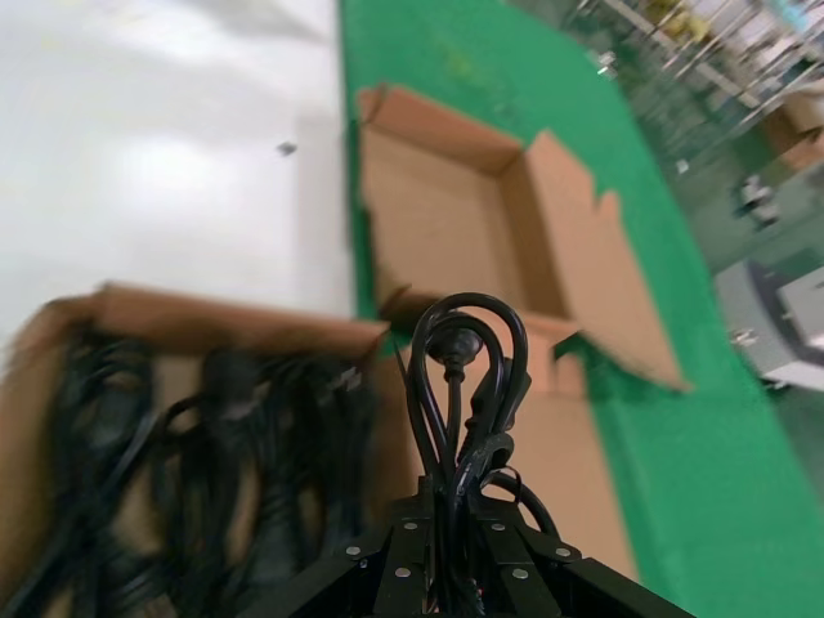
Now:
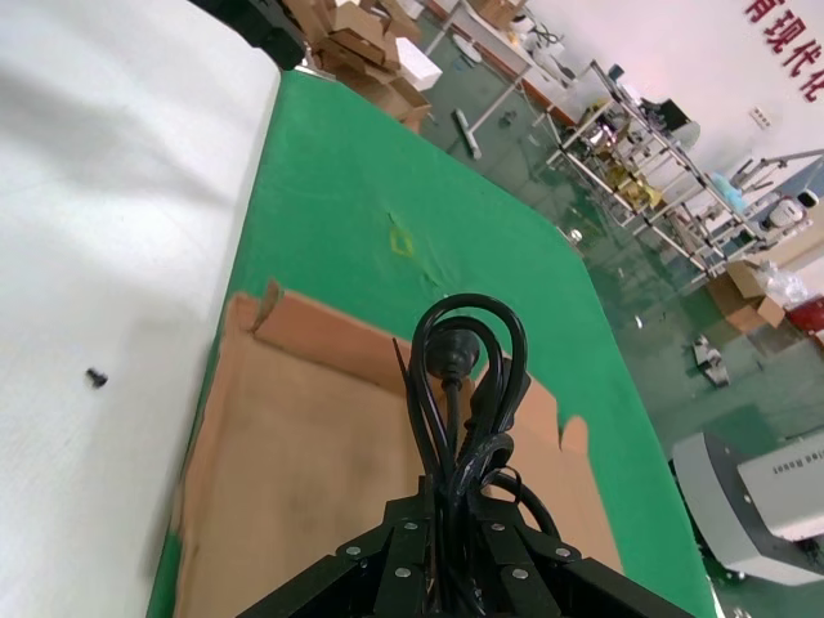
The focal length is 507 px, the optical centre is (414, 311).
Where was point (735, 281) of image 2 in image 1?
[790, 115]
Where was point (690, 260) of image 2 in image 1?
[740, 99]
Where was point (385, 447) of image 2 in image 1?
[470, 198]
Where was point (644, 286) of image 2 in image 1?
[690, 134]
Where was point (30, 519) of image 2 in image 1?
[283, 215]
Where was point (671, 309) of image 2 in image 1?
[719, 154]
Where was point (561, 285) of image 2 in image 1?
[596, 99]
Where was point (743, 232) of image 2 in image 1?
[803, 57]
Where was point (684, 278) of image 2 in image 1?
[734, 120]
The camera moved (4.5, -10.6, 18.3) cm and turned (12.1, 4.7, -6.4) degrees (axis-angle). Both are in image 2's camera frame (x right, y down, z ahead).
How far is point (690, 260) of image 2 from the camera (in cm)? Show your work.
Match in image 1: (740, 99)
Lens distortion: small
Corrected for the turn = (740, 99) rotated by (-12.1, -4.7, 6.4) degrees = (682, 254)
Disparity in x = 682 - 690 = -8 px, too small to triangulate
Estimated depth ≈ 509.2 cm
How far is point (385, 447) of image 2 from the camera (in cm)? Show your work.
Match in image 1: (470, 198)
Lens distortion: small
Corrected for the turn = (470, 198) rotated by (-12.1, -4.7, 6.4) degrees = (433, 311)
Disparity in y = 311 - 447 = -136 px
Pixels from centre = 311 - 311 = 0 px
Depth = (focal length · move down - pixels from centre · move ahead) / disparity = (507 · (-10.6) - 0 · 18.3) / (-136) = (-5374.2 - 0) / (-136) = -5374.2 / (-136) = 39.5 cm
